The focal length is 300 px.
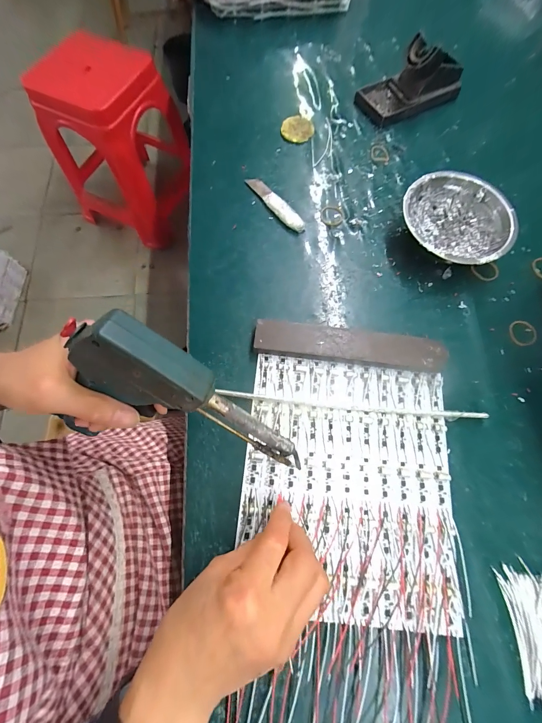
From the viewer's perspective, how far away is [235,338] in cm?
33.1

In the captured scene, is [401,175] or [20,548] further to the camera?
[401,175]

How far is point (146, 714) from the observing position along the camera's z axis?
0.573 feet

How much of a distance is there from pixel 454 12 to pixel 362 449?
1.087 meters

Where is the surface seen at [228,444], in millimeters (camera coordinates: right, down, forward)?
(-41, 81, 294)

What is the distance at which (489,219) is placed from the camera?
14.31 inches

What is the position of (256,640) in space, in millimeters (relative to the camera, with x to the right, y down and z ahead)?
(-8, 160, 172)

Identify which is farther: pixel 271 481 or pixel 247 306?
pixel 247 306

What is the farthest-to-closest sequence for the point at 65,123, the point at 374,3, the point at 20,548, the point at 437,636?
the point at 65,123 → the point at 374,3 → the point at 437,636 → the point at 20,548

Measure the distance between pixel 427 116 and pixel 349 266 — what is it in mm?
290

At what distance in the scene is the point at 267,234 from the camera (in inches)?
14.76

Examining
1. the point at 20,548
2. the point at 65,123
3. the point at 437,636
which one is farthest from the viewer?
the point at 65,123

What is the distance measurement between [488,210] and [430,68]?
8.77 inches

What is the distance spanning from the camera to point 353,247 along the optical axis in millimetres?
370

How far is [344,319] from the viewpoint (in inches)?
13.45

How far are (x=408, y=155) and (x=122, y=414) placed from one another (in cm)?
48.2

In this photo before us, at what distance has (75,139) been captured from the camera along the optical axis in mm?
1253

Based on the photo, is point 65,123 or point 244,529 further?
point 65,123

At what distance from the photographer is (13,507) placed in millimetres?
211

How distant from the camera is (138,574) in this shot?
292mm

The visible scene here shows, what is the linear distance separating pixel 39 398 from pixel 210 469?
15.3cm

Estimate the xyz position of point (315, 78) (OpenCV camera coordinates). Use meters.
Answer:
(0.065, -0.414, 0.441)

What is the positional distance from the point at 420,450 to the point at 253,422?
0.595ft
